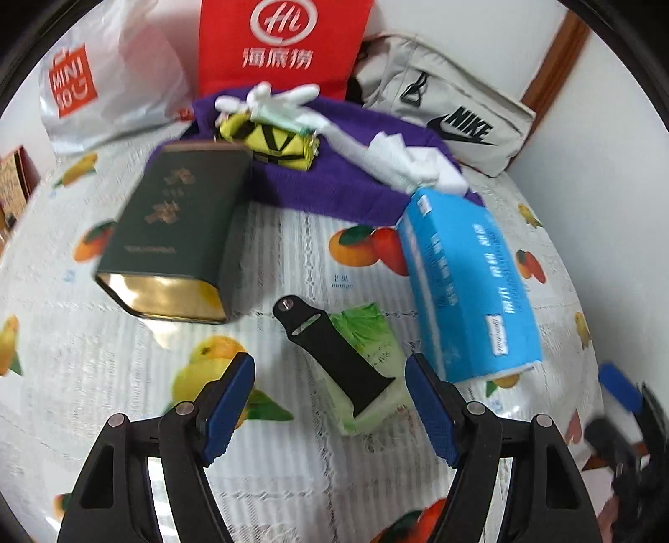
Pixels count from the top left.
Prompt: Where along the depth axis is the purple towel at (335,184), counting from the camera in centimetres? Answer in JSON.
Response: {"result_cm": 20}

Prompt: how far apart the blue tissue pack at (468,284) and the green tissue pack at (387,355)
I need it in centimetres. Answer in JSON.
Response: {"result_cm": 7}

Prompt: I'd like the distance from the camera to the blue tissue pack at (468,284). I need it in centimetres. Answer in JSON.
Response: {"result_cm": 15}

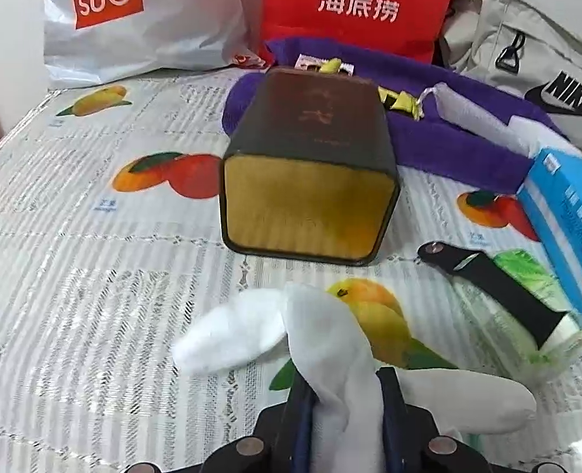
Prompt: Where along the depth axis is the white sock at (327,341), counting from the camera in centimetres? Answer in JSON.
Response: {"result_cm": 11}

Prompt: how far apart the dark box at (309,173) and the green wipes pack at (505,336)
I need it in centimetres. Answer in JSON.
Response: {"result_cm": 12}

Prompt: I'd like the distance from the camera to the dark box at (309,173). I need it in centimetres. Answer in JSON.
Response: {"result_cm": 15}

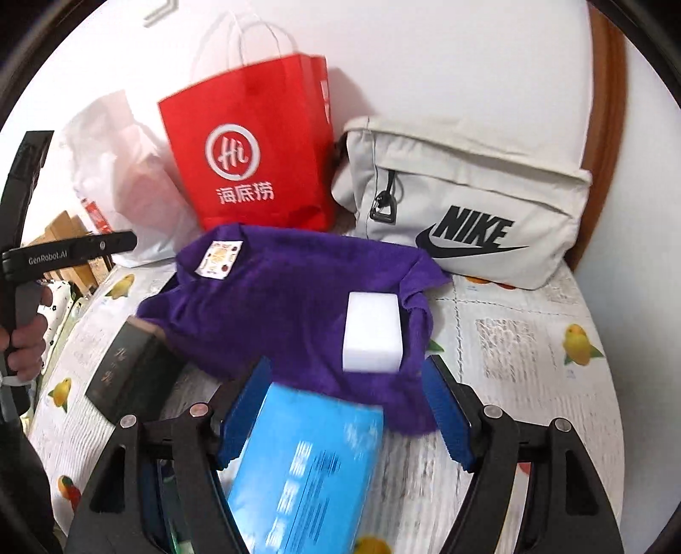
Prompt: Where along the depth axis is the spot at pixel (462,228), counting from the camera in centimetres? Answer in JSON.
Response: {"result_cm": 27}

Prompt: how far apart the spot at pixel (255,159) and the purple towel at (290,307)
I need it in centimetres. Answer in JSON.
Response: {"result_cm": 20}

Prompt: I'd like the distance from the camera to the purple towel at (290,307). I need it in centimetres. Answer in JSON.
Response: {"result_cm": 30}

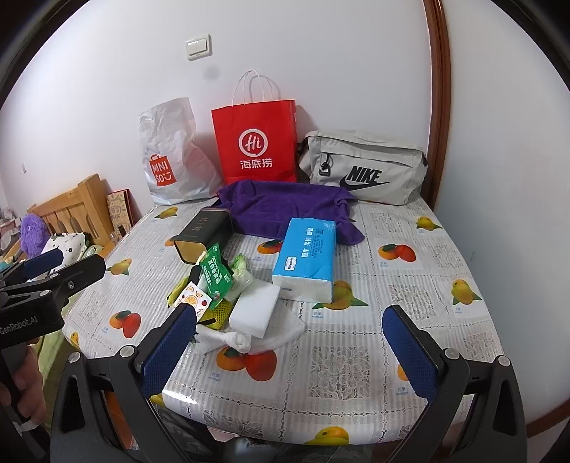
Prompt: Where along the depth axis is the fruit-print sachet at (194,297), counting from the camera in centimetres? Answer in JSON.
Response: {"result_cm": 30}

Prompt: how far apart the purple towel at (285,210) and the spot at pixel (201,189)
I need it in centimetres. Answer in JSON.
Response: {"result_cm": 28}

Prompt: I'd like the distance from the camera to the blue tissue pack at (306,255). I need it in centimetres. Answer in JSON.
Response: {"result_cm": 34}

